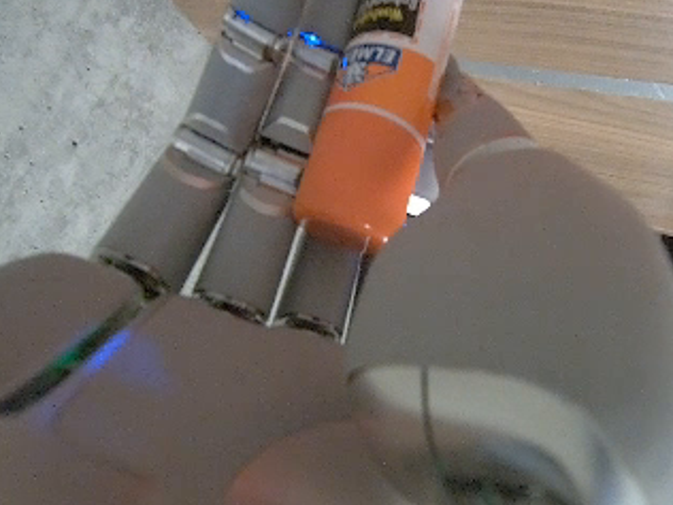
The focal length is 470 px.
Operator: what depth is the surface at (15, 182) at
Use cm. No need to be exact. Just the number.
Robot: 39
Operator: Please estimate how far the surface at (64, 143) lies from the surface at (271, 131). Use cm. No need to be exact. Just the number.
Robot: 37
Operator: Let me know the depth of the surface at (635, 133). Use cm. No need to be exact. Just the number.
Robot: 35
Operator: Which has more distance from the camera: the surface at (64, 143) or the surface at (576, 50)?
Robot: surface at (64, 143)
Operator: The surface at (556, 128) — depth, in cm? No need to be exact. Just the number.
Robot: 39
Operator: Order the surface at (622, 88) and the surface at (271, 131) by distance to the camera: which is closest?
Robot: surface at (271, 131)
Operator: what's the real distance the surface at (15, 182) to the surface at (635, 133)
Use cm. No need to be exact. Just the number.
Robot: 49
